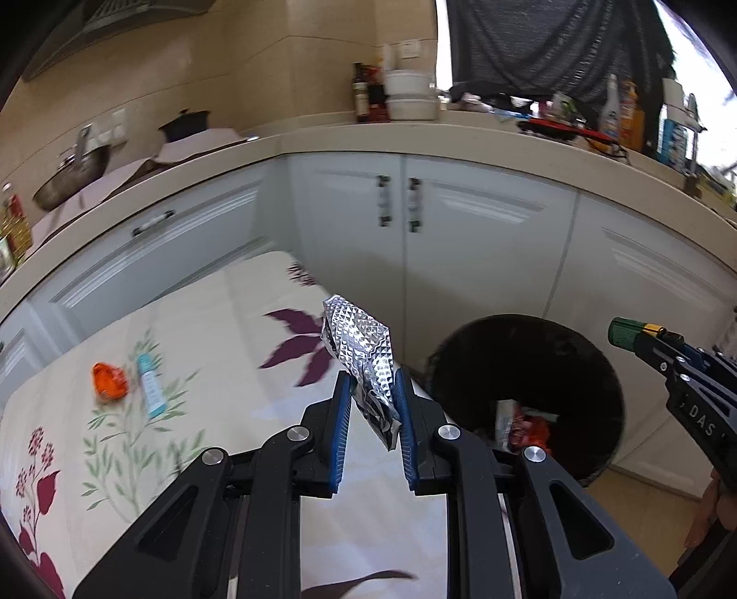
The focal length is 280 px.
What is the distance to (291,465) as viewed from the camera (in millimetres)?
65

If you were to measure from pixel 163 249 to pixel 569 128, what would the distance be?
104.0 centimetres

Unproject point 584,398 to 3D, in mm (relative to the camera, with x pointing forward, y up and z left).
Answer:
(312, -130, -309)

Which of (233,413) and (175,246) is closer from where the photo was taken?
(233,413)

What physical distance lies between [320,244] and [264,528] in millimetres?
839

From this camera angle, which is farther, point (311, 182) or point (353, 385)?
point (311, 182)

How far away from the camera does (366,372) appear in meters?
0.11

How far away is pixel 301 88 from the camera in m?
0.68

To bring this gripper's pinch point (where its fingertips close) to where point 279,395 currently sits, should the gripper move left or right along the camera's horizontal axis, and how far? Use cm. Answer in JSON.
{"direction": "left", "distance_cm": 7.9}

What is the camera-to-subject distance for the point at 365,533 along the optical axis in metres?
0.14

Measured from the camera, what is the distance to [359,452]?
7.17 inches

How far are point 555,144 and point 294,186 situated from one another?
694mm

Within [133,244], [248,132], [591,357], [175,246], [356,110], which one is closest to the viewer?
[591,357]

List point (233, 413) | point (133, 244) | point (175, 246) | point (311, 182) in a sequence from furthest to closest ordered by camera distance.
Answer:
point (311, 182) → point (175, 246) → point (133, 244) → point (233, 413)

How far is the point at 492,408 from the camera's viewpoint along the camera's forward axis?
0.40m

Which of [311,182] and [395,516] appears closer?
[395,516]

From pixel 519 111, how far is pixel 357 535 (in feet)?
3.57

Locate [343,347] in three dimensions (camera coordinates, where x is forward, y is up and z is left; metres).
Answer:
(0.124, -0.017, 0.013)

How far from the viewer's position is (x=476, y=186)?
1.464ft

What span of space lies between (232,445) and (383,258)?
57.9 cm

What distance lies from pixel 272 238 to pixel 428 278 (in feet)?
1.58

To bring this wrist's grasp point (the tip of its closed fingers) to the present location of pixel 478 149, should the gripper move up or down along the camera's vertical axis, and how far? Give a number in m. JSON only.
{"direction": "up", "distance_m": 0.294}

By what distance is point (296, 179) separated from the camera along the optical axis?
73.7 cm

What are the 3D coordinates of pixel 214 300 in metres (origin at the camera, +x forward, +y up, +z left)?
(0.342, 0.013, 0.214)

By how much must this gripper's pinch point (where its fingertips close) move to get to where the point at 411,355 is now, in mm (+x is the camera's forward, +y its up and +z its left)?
(715, -103, -117)

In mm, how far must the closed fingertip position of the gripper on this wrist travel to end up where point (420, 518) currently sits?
102

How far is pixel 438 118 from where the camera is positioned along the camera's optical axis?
0.85m
